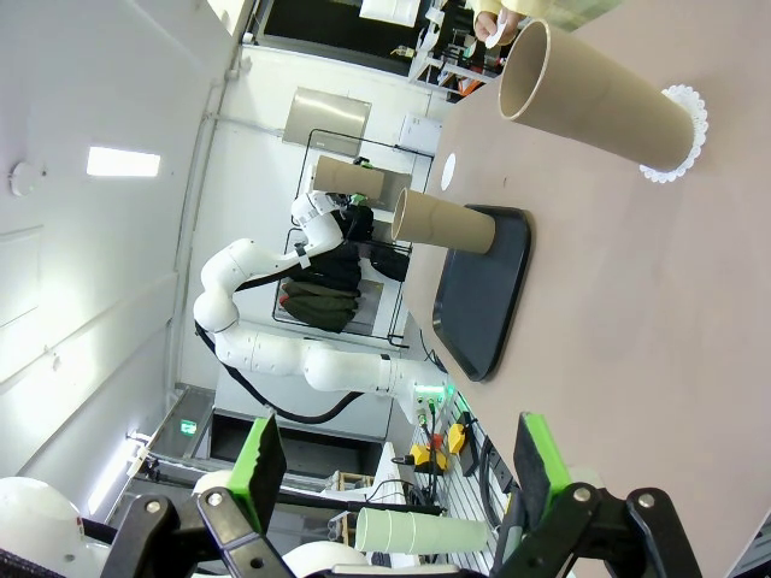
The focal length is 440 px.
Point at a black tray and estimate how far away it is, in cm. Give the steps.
Position in the image: (480, 285)
Opposite edges: (457, 361), (503, 207)
Apparent size = √((503 - 457)² + (361 - 207)²) = 161 px
Physical size ≈ 26.7 cm
Distance = focal length · physical size / apparent size = 440 · 26.7 / 161 = 73.0 cm
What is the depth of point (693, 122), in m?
0.29
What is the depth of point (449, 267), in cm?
89.6
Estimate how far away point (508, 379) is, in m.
0.56
